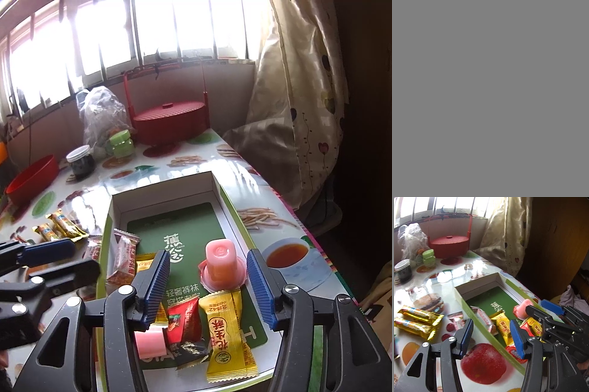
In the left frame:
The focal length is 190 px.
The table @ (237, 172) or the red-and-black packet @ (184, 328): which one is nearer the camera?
red-and-black packet

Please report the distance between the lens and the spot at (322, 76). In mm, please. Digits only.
381

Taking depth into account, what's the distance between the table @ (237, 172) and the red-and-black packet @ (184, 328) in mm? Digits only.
253

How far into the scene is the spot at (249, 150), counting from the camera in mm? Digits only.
617

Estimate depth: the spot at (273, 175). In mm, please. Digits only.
583

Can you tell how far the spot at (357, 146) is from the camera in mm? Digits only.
488

